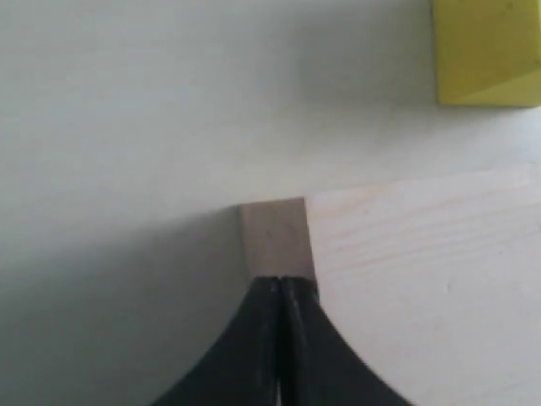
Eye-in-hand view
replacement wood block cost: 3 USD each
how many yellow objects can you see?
There is one yellow object.
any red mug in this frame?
No, no red mug.
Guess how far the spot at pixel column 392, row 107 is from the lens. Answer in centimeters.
The range from the camera to the spot at pixel column 392, row 107 is 21.5 cm.
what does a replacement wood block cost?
A replacement wood block costs 3 USD.
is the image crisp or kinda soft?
The image is somewhat soft and blurry.
